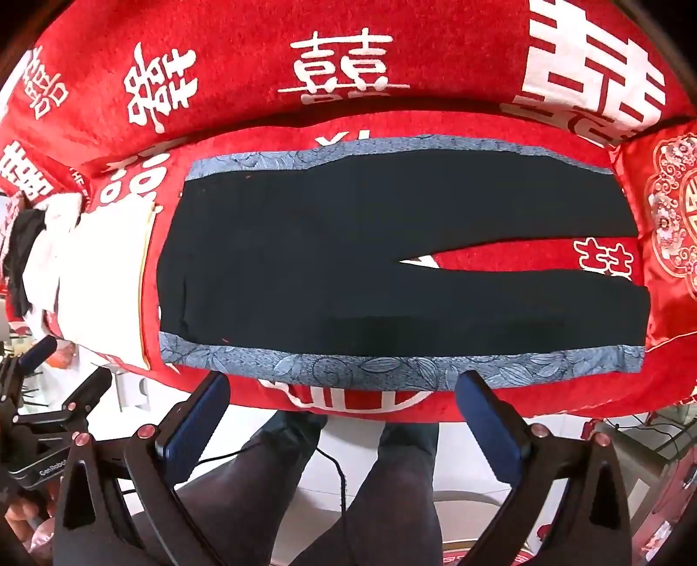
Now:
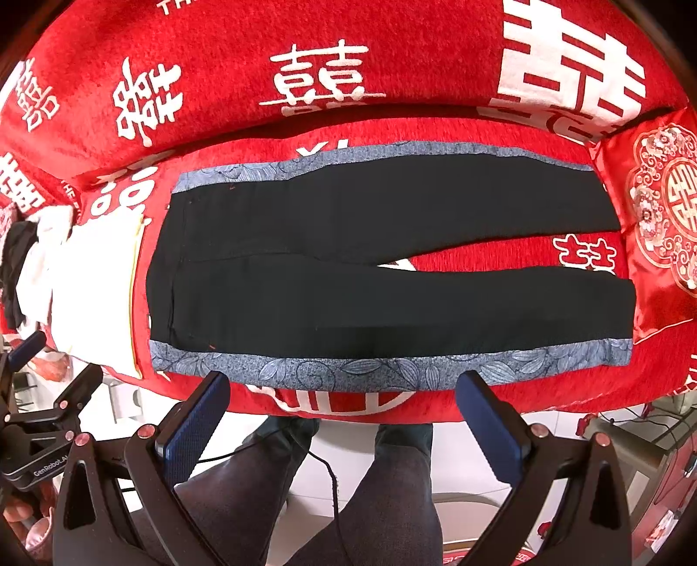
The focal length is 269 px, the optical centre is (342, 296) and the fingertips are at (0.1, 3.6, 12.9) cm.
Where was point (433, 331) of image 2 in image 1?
[454, 331]
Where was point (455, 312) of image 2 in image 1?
[477, 312]
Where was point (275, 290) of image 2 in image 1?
[292, 283]
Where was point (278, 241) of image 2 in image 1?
[296, 232]
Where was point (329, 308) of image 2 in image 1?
[348, 303]
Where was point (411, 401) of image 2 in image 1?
[428, 401]
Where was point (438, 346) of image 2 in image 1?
[459, 346]
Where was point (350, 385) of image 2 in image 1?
[367, 383]
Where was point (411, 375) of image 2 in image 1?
[430, 375]
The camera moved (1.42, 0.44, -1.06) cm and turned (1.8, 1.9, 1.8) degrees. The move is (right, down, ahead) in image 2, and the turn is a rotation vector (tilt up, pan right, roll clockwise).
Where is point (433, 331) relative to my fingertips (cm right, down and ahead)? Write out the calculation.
Match in image 1: (454, 331)
Lens distortion: too large to triangulate
Depth ≈ 30.0 cm
Right of the camera ≈ 10.6 cm
Down from the camera ≈ 4.1 cm
From the fingertips = (right, down, depth) − fingertips = (10.6, 4.1, 30.0) − (0.1, 3.6, 12.9) = (10.5, 0.5, 17.1) cm
Between the fingers? no
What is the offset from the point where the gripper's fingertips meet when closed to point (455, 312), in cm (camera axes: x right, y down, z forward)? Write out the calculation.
Match in image 1: (477, 312)
Lens distortion: too large to triangulate
Depth ≈ 29.8 cm
Right of the camera ≈ 13.3 cm
Down from the camera ≈ 1.9 cm
From the fingertips = (right, down, depth) − fingertips = (13.3, 1.9, 29.8) − (0.1, 3.6, 12.9) = (13.2, -1.7, 16.9) cm
Between the fingers? no
